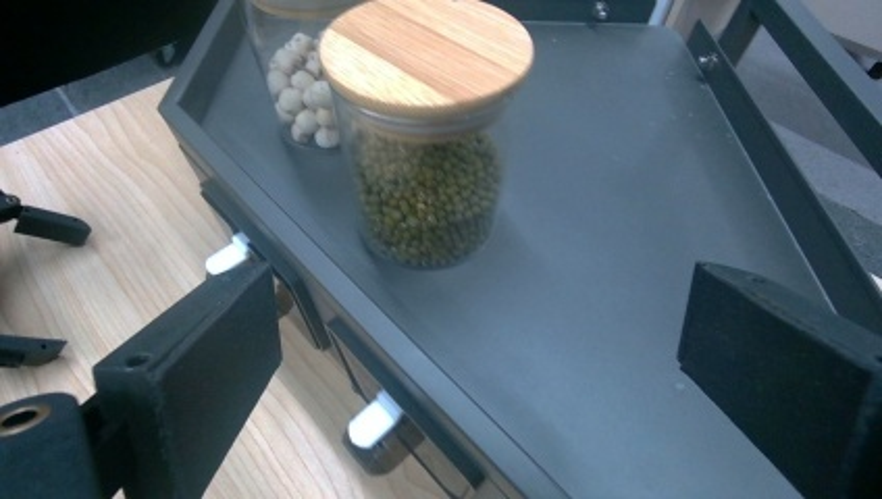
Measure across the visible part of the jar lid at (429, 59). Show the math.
Real span ≈ 6.2 cm
Opposite edges: (321, 59), (531, 59)
Apparent span = 531 - 321 = 210 px
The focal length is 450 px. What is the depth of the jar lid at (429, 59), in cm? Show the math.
Depth = focal length × real span / apparent span = 450 × 6.2 / 210 = 13.3 cm
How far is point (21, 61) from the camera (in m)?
1.245
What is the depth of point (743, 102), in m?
0.236
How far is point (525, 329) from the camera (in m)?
0.174
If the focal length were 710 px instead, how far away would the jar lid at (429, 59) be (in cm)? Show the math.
Depth = focal length × real span / apparent span = 710 × 6.2 / 210 = 21.0 cm
